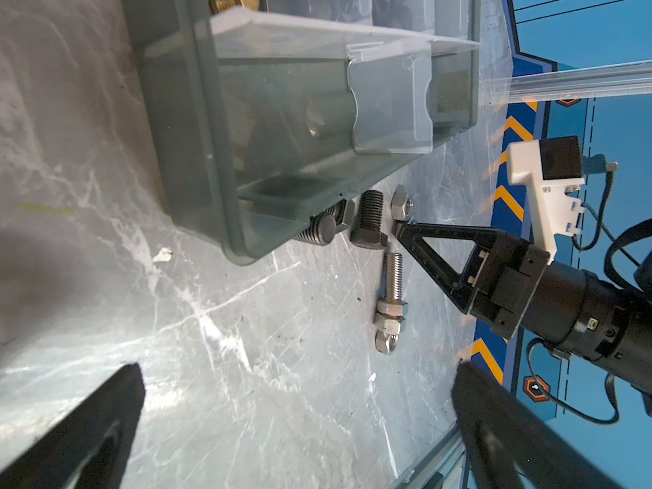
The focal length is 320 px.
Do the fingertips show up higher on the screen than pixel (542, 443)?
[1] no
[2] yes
[2] yes
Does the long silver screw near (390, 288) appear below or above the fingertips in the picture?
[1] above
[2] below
[1] above
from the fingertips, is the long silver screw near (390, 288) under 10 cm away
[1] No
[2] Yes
[1] No
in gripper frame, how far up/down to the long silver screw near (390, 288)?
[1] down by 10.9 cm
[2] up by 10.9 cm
[1] down by 10.9 cm
